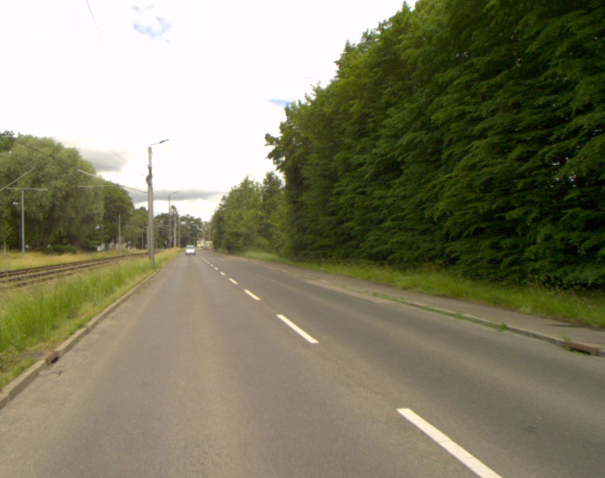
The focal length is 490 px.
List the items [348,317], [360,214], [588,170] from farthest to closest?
1. [360,214]
2. [588,170]
3. [348,317]

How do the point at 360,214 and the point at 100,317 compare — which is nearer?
the point at 100,317

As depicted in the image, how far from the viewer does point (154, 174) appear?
3285 cm

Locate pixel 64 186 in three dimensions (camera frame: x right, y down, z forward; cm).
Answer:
(-3220, -719, 6006)

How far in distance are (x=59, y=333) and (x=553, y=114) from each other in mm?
12832

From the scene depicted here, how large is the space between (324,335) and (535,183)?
8.39 meters

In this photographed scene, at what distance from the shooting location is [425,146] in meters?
20.7

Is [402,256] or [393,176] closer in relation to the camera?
[402,256]

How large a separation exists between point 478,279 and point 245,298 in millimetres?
7894

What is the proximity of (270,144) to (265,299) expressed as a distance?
2417 cm

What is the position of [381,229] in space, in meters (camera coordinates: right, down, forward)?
(3.46, -0.43, 25.55)

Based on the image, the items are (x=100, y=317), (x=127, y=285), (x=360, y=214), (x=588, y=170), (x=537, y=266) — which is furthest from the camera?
(x=360, y=214)

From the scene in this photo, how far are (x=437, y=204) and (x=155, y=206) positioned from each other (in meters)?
20.1

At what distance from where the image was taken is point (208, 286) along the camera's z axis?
1914cm

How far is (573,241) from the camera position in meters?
13.9

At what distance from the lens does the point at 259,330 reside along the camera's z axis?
944 cm

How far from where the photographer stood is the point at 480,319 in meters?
11.9

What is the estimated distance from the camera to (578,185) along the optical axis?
14792 millimetres

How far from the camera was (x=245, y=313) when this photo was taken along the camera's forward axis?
1168cm

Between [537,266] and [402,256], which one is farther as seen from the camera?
[402,256]

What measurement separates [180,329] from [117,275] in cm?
922

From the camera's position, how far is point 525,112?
50.6 ft

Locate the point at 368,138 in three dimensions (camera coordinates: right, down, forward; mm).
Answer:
(2850, -4953, 25759)
